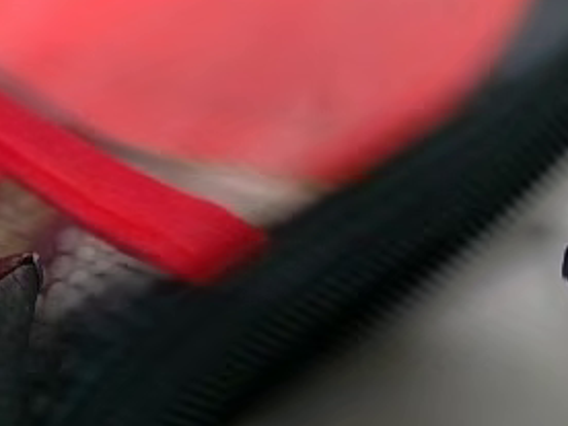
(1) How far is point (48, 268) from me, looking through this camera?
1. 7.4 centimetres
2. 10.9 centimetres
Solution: 2. 10.9 centimetres
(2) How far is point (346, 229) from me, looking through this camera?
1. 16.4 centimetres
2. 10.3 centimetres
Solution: 2. 10.3 centimetres
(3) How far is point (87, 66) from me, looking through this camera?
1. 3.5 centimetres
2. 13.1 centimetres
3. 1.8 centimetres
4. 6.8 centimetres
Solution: 2. 13.1 centimetres
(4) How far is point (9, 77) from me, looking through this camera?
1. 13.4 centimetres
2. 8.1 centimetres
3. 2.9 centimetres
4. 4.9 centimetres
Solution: 1. 13.4 centimetres
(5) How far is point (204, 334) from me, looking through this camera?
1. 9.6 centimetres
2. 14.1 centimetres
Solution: 1. 9.6 centimetres
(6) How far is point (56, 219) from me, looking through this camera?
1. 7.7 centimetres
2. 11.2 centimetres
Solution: 2. 11.2 centimetres
